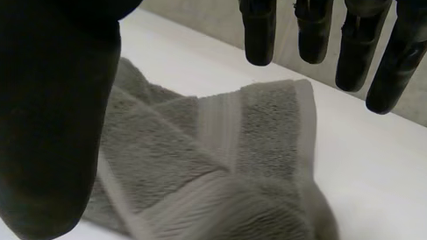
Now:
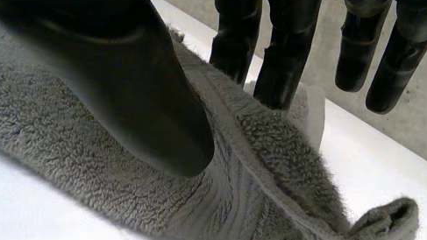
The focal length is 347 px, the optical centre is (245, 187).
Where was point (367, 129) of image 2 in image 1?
[359, 104]
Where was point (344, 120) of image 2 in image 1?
[335, 100]
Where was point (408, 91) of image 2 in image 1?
hidden
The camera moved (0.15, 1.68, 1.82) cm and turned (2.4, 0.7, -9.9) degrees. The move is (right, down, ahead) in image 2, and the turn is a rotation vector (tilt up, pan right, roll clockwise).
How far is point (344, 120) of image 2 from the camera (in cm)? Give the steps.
In image 1: (335, 100)
Lens distortion: small
Corrected for the turn = (335, 100) rotated by (-2.4, -0.7, 9.9) degrees = (342, 132)
Disparity in y = 132 − 120 = 12 px
Pixels from centre = 132 − 187 = -55 px
Depth = (focal length × move down − pixels from centre × move ahead) / disparity = (347 × 1.68 − (-55) × 1.82) / 12 = (582.96 − (-100.1)) / 12 = 683.06 / 12 = 56.9 cm
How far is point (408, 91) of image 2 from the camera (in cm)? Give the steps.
In image 1: hidden, so can't triangulate
Depth ≈ 56.9 cm
